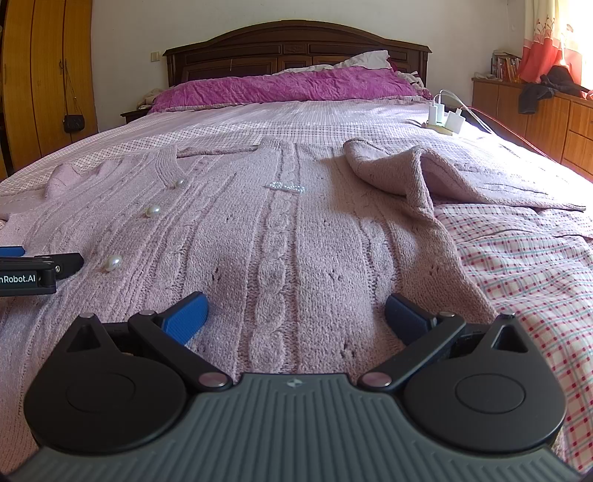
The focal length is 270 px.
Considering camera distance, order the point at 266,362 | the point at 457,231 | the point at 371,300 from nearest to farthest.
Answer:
the point at 266,362 < the point at 371,300 < the point at 457,231

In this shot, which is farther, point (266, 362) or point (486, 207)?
point (486, 207)

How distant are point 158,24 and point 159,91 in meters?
0.66

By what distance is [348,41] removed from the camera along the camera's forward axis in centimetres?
172.8

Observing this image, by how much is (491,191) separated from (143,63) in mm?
2643

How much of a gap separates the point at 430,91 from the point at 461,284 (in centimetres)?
239.2

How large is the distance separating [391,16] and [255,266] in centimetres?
240.3

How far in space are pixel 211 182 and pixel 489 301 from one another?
0.845 ft

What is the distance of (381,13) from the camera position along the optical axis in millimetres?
1611

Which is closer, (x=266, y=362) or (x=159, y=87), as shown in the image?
(x=266, y=362)

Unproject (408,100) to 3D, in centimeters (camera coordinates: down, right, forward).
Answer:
(-82.1, 69.6, 148.5)

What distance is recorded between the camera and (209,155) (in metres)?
0.37

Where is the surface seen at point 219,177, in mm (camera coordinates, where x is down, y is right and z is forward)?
(-58, -81, 282)

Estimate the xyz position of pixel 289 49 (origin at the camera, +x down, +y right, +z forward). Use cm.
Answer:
(-138.5, -5.5, 177.3)

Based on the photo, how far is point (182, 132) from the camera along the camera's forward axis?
533mm

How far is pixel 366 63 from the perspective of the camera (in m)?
1.67

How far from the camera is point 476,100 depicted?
183.9 centimetres

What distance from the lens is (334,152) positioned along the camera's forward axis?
1.151ft

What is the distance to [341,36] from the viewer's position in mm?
1708

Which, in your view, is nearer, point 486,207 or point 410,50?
point 486,207

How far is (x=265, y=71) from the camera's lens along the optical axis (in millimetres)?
1837

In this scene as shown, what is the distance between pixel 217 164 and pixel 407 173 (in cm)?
23.6

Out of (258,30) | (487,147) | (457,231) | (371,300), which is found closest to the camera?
(371,300)
